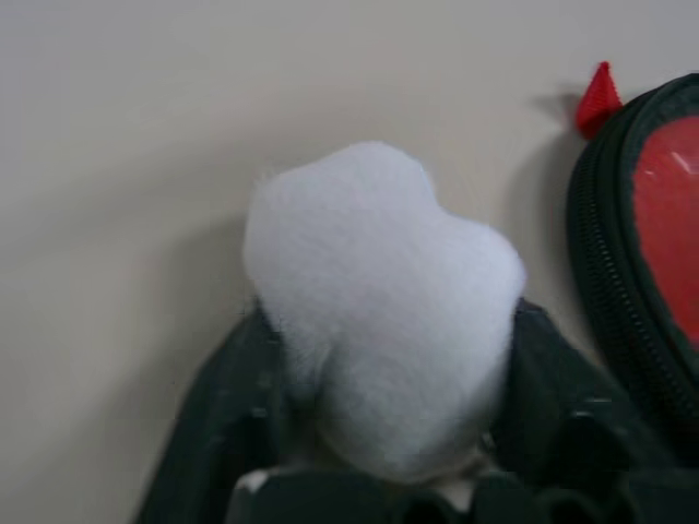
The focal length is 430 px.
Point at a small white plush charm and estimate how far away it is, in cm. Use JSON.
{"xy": [389, 294], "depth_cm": 7.1}
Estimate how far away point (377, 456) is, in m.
0.073
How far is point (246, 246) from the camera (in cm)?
8.2
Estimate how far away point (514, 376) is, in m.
0.073
